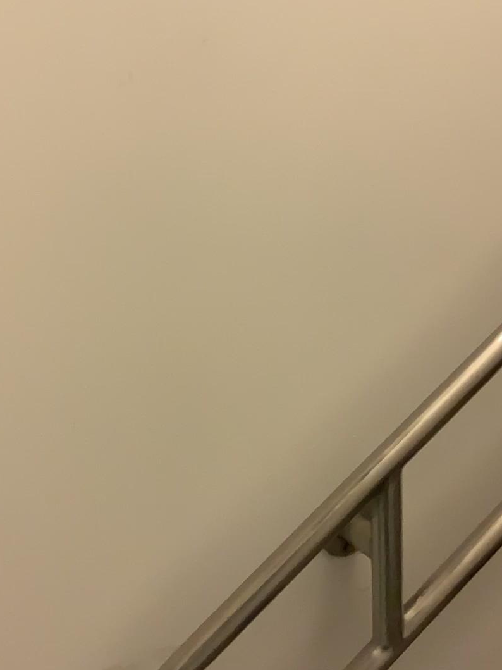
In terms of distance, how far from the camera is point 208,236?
1.02 metres

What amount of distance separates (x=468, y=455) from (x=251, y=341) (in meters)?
0.34

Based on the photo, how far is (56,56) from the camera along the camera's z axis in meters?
0.90

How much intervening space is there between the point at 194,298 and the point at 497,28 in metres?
0.46

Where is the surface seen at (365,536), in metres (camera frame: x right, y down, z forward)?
(0.12, 0.22, 1.12)

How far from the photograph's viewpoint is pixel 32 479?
0.98 m

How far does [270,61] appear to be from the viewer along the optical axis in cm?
100

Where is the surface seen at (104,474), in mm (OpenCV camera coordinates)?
(-148, 139, 1018)

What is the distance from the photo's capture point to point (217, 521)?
1095 mm

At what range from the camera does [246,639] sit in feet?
3.78

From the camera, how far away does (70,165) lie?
0.93m

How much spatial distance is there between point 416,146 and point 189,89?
0.28 metres

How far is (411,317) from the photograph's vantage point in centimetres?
115

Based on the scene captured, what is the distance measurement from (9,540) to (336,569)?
0.39 m

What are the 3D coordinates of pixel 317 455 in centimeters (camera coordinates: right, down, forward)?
(7, 13, 114)

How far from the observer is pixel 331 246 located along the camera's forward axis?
42.7 inches
